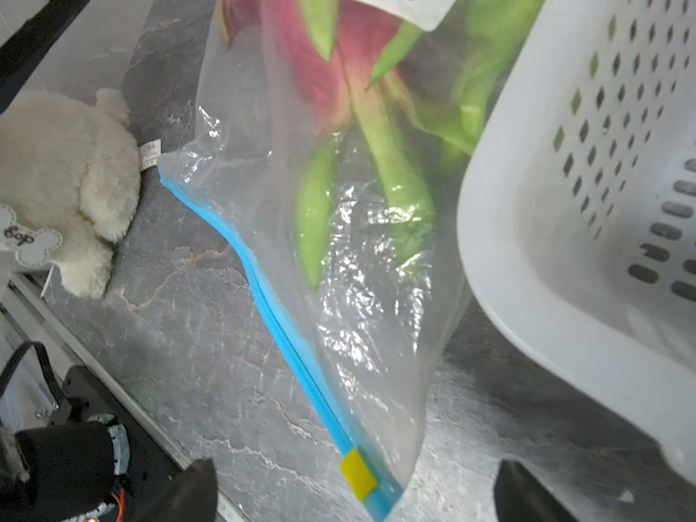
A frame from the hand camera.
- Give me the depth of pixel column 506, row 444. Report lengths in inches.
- Close to 6.7 inches.
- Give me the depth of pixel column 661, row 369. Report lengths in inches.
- Close to 3.0 inches.
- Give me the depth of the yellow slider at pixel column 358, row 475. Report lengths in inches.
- Close to 5.0 inches.
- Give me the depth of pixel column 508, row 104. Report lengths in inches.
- Close to 3.7 inches.
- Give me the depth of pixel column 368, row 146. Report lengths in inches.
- Close to 5.9 inches.
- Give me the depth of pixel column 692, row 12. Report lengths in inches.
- Close to 4.9 inches.
